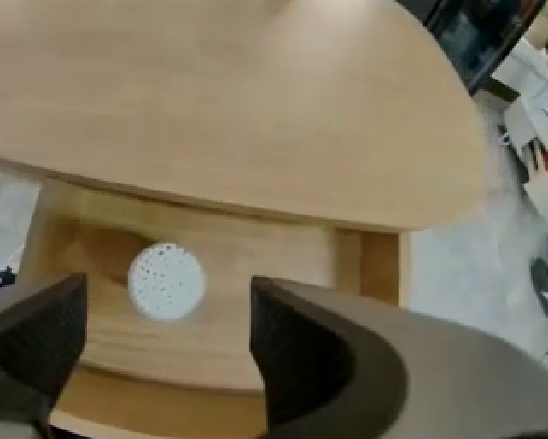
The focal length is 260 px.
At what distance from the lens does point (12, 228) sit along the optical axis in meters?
0.468

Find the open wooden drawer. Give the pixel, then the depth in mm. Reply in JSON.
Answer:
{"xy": [217, 381], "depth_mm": 254}

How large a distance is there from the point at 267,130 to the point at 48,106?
0.185 metres

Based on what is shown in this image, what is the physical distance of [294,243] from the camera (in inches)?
12.36

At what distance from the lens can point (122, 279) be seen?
242mm

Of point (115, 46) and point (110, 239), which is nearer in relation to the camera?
point (115, 46)

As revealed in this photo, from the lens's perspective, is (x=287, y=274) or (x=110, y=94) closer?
(x=110, y=94)

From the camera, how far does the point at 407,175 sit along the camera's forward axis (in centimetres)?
23.8

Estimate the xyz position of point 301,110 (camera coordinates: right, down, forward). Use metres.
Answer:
(0.028, -0.092, 0.218)

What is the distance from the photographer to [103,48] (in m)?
0.169

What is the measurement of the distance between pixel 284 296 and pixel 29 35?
1.112 feet

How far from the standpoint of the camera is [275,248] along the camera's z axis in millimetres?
305

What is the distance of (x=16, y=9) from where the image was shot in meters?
0.141

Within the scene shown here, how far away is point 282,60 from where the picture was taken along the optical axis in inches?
9.15

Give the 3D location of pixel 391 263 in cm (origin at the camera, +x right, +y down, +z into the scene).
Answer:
(12.3, 4.8, 28.8)

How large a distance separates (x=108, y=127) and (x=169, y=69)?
8.1cm

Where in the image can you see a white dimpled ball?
[166,280]

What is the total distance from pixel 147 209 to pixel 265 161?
0.509 ft
